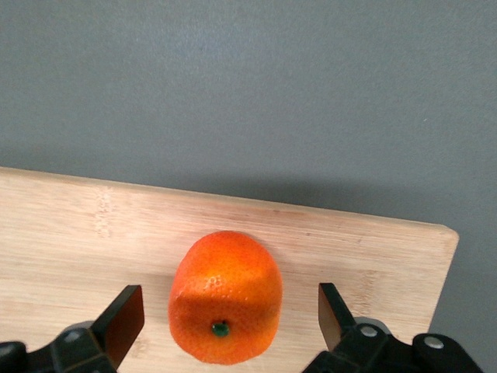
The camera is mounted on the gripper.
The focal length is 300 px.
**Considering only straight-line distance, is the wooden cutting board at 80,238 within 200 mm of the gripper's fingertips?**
Yes

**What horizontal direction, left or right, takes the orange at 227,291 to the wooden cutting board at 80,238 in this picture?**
Left

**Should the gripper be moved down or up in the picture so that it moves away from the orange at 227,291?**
Down

